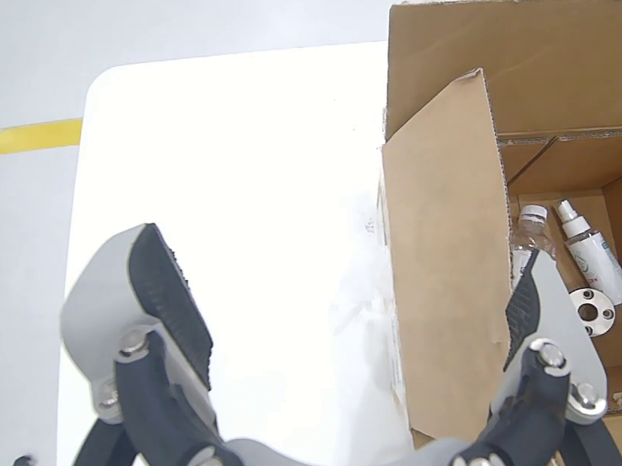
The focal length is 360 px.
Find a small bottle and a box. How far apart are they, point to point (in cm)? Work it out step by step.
Small bottle: at (599, 266), depth ~ 40.9 cm
Box: at (589, 100), depth ~ 28.3 cm
Gap in the image plane ~ 17.4 cm
Depth gap = 40.9 - 28.3 = 12.6 cm
Distance = sqrt(gap in the image plane**2 + depth gap**2) = sqrt(17.4**2 + 12.6**2) = 21.5 cm
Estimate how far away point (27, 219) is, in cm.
112.4
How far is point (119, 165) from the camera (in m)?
0.485
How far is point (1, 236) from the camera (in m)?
1.109
